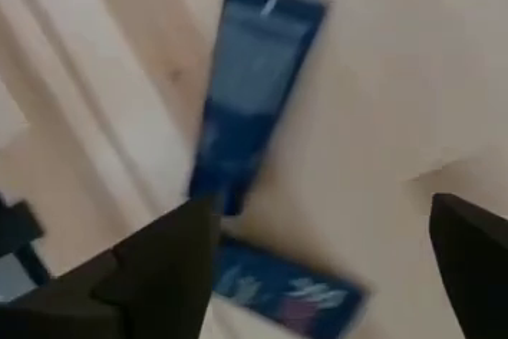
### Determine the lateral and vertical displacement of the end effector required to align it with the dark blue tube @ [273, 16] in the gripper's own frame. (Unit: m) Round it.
0.01 metres left and 0.03 metres up.

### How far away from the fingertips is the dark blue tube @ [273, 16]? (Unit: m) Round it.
0.11 metres.

